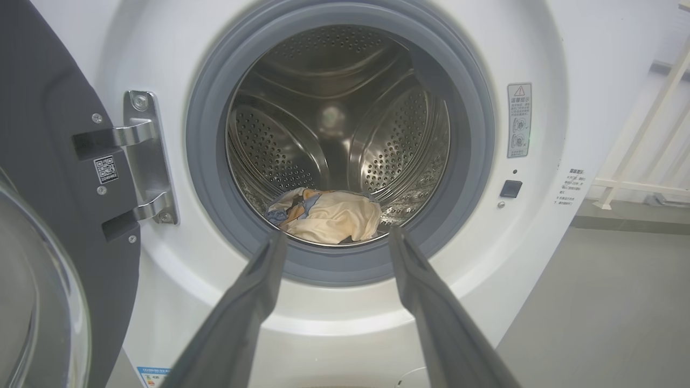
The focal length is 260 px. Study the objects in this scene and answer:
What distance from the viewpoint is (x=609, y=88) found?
0.805 ft

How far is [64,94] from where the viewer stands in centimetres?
16.0

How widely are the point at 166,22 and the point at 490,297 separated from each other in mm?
478

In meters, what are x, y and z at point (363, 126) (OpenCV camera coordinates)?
(0.039, -0.186, 0.601)

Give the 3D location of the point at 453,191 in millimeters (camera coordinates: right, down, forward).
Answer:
(128, -21, 317)

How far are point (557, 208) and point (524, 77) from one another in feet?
0.528

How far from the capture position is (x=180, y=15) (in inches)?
7.99

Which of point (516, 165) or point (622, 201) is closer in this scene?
point (516, 165)

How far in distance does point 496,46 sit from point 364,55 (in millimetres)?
344

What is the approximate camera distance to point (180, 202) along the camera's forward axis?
276 millimetres

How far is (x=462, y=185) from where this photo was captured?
30.4 centimetres

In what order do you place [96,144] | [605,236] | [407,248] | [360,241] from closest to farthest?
[407,248]
[96,144]
[360,241]
[605,236]

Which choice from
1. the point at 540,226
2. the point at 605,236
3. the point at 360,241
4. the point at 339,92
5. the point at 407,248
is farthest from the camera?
the point at 605,236

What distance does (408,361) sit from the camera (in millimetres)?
425

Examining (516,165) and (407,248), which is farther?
(516,165)

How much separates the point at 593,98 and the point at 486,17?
0.138 metres

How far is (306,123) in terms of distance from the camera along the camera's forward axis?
1.911ft

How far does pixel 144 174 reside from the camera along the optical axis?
0.245m

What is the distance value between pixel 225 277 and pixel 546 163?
402 mm

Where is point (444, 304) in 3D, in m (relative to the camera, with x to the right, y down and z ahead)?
(0.025, 0.025, 0.067)

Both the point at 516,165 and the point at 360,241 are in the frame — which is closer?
the point at 516,165

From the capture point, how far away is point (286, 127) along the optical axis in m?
0.584

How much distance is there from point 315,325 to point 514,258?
11.23 inches
